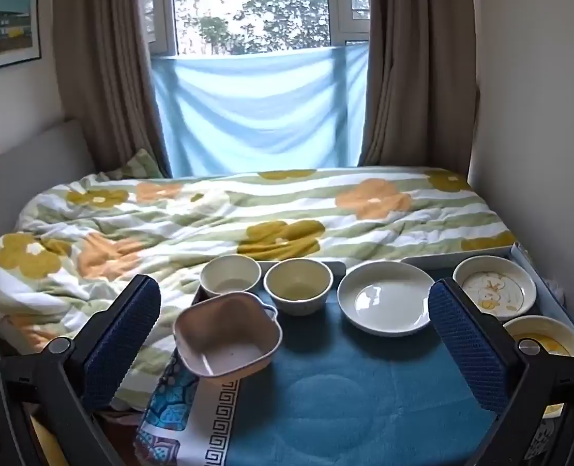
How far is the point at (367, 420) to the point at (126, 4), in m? Looks like 1.841 m.
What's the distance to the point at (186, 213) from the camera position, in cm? 119.8 cm.
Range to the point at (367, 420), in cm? Depth: 36.2 cm.
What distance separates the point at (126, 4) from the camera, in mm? That's 1154 mm.
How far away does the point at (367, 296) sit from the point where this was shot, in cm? Estimated at 55.3 cm.
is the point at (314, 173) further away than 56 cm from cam Yes.
